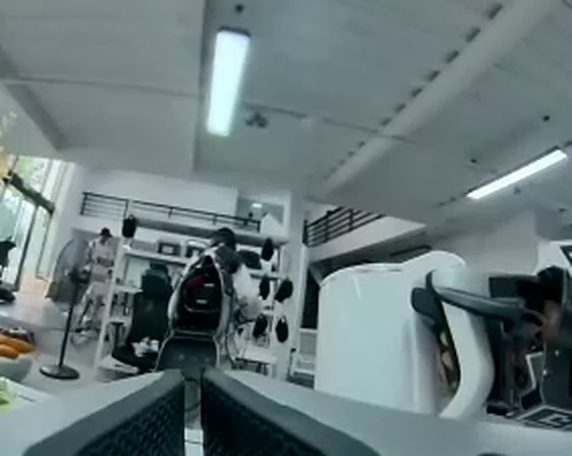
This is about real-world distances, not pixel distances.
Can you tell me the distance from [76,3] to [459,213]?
5402 mm

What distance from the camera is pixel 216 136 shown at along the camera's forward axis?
3.435 m

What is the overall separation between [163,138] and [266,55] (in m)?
1.812

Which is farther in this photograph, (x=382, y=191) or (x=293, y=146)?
(x=382, y=191)

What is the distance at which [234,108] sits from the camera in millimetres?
2337

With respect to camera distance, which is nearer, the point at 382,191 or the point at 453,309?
the point at 453,309

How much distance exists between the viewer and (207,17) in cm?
185.6

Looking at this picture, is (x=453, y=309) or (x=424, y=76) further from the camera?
(x=424, y=76)

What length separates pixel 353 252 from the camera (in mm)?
6352

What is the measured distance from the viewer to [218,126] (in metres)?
2.578

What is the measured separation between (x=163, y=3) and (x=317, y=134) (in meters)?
2.095

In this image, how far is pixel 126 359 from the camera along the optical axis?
2.177 metres

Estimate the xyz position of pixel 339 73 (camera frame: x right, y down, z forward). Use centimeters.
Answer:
(49.5, -125.8, 247.2)

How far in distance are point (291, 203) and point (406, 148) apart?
158.3 centimetres

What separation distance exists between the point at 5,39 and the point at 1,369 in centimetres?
277.9

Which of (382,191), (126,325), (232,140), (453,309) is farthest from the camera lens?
(382,191)

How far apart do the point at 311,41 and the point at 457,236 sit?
4681 mm

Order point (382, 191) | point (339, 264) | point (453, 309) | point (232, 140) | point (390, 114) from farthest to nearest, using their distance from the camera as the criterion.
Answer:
point (339, 264), point (382, 191), point (232, 140), point (390, 114), point (453, 309)

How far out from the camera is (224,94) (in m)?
2.165

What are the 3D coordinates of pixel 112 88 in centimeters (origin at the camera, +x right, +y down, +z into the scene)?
(-158.5, -138.0, 243.6)

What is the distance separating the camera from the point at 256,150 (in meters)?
3.760

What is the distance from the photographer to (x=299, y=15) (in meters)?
1.904

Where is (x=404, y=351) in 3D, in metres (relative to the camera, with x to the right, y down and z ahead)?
(0.121, 0.120, 0.304)
